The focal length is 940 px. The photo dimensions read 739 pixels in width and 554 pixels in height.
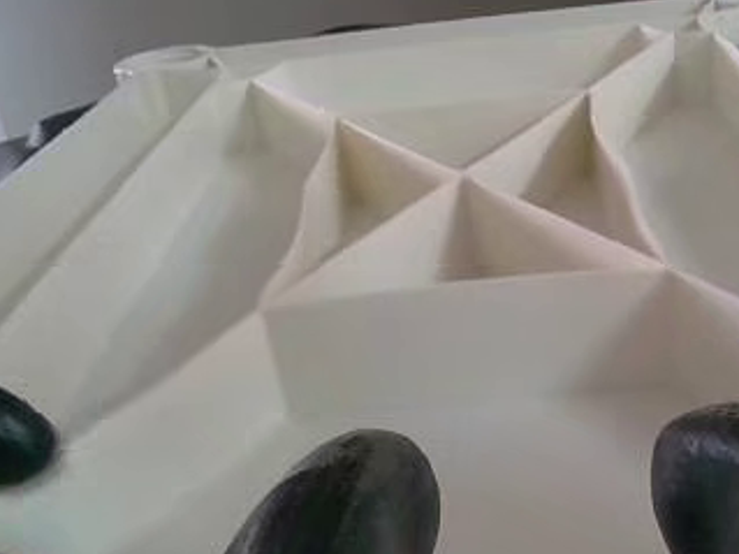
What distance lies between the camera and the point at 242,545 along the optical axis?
7.4 centimetres

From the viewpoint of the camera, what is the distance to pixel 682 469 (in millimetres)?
90

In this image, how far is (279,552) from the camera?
69 millimetres

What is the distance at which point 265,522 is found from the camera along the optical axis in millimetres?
76

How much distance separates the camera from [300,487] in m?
0.080

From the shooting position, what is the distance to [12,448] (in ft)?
0.528
